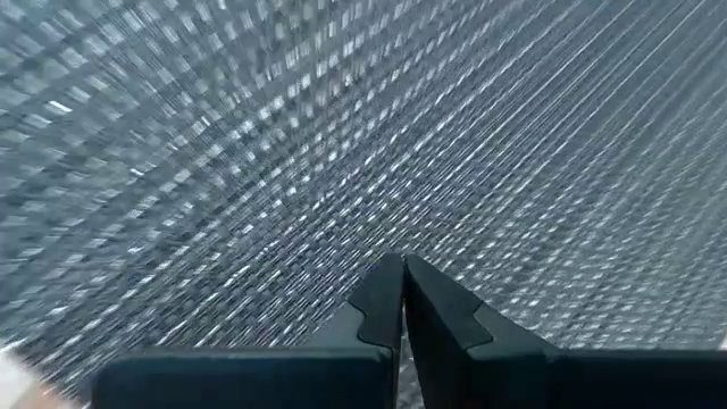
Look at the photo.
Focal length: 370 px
[request] Which one is more in the foreground, the surface at x=113, y=215 or the surface at x=287, y=364?
[reply] The surface at x=287, y=364
[request] Quick one: depth of the surface at x=25, y=31? Use centimetres.
[reply] Roughly 8.2cm
[request] Report the depth value at the surface at x=30, y=251. Use centimetres.
[reply] Roughly 8.5cm
[request] Compute the norm of the vector from the surface at x=113, y=215 to the surface at x=222, y=300. Use centimetres.
[reply] Roughly 3.4cm
[request] Work out how far the surface at x=50, y=249 is from the camera's viewpoint. Use centimetres.
[reply] Roughly 8.6cm
[request] How far does the camera sit from the surface at x=222, y=300? Use centimetres.
[reply] Roughly 9.9cm
